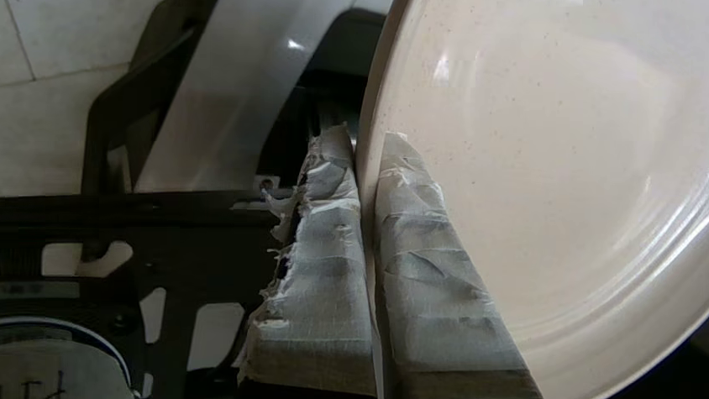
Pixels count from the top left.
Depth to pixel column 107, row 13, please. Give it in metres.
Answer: 0.582 m
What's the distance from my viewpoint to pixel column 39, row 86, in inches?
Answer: 23.4 in
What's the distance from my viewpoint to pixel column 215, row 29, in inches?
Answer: 16.1 in
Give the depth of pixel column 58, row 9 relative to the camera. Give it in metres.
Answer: 0.559 m
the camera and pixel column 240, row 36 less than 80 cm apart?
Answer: Yes
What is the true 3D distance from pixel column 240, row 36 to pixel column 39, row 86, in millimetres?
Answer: 323 mm
